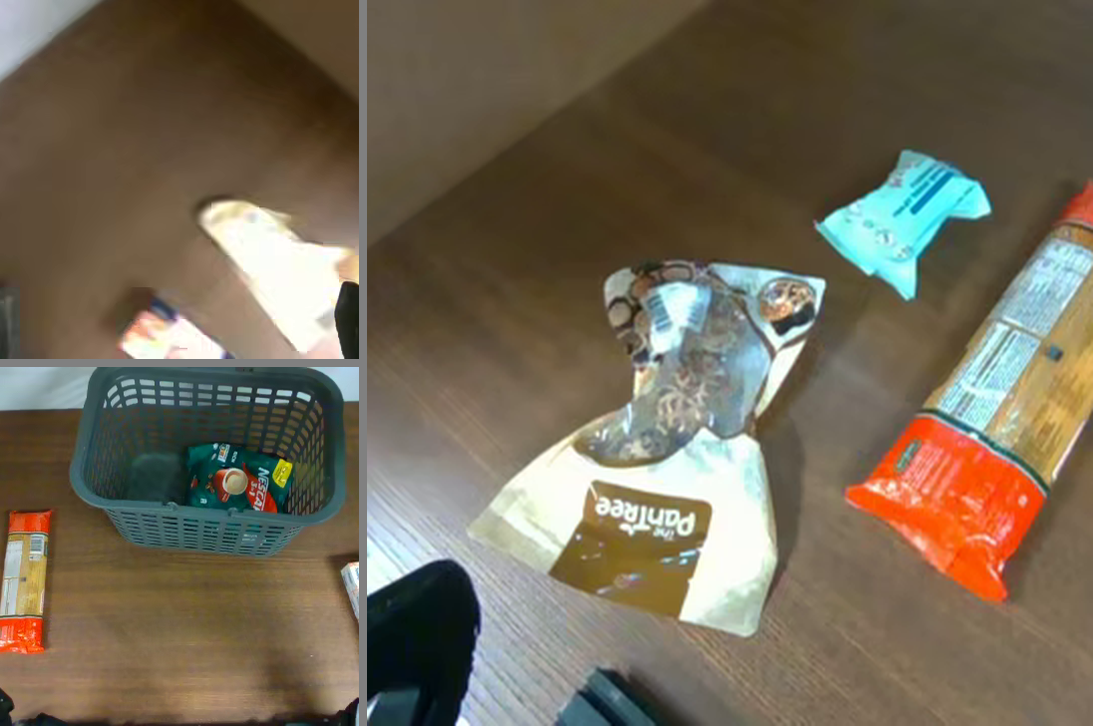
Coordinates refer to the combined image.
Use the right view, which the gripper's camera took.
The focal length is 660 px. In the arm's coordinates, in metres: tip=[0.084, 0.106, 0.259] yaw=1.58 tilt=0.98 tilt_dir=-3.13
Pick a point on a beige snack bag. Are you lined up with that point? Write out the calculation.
Beige snack bag: at (674, 475)
Going straight down, the gripper lands at: (823, 697)
Gap right in the image ≈ -0.083 m
Gap up in the image ≈ 0.107 m
Image right, in the arm's axes = (cos(yaw), sin(yaw)) = (cos(1.58), sin(1.58)) = (-0.009, 1.000)
Image up, in the arm's axes = (-sin(yaw), cos(yaw)) = (-1.000, -0.009)
Move = gap right × image right + gap up × image up = -0.083 × (-0.009, 1.000) + 0.107 × (-1.000, -0.009) = (-0.106, -0.084) m
New position = tip + move = (0.084, 0.106) + (-0.106, -0.084) = (-0.022, 0.022) m
Distance to move = √((-0.106)² + (-0.084)²) = 0.135 m
Lined up (within 0.02 m)? 0.135 ≥ 0.02, so no
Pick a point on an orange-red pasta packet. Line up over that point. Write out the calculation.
Orange-red pasta packet: at (1037, 374)
Going straight down, the gripper lands at: (823, 697)
Gap right in the image ≈ 0.126 m
Gap up in the image ≈ 0.171 m
Image right, in the arm's axes = (cos(yaw), sin(yaw)) = (cos(1.58), sin(1.58)) = (-0.009, 1.000)
Image up, in the arm's axes = (-sin(yaw), cos(yaw)) = (-1.000, -0.009)
Move = gap right × image right + gap up × image up = 0.126 × (-0.009, 1.000) + 0.171 × (-1.000, -0.009) = (-0.172, 0.124) m
New position = tip + move = (0.084, 0.106) + (-0.172, 0.124) = (-0.088, 0.230) m
Distance to move = √((-0.172)² + 0.124²) = 0.212 m
Lined up already (within 0.02 m)? 0.212 ≥ 0.02, so no
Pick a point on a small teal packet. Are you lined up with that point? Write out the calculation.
Small teal packet: at (900, 215)
Going straight down, the gripper lands at: (823, 697)
Gap right in the image ≈ 0.049 m
Gap up in the image ≈ 0.286 m
Image right, in the arm's axes = (cos(yaw), sin(yaw)) = (cos(1.58), sin(1.58)) = (-0.009, 1.000)
Image up, in the arm's axes = (-sin(yaw), cos(yaw)) = (-1.000, -0.009)
Move = gap right × image right + gap up × image up = 0.049 × (-0.009, 1.000) + 0.286 × (-1.000, -0.009) = (-0.286, 0.046) m
New position = tip + move = (0.084, 0.106) + (-0.286, 0.046) = (-0.202, 0.152) m
Distance to move = √((-0.286)² + 0.046²) = 0.290 m
Lined up (within 0.02 m)? 0.290 ≥ 0.02, so no
